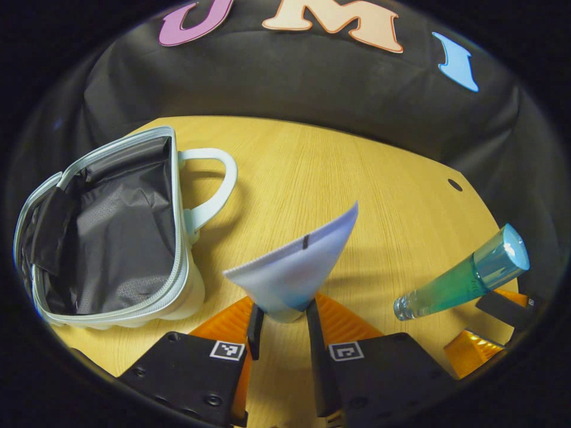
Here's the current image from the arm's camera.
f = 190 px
Let me know the depth of the spot at (242, 279). In m, please. Tell me briefly. 0.066 m, roughly.
From where this photo was taken, how far away is the spot at (213, 292) in m? Tell me briefly. 0.152 m from the camera.
Which is farther from the spot the photo was taken from, the spot at (344, 222) or the spot at (335, 288)? Tell me briefly. I think the spot at (335, 288).
Would you say the spot at (410, 271) is behind the spot at (350, 223), depth-wise, from the camera's view? (Y/N) Y
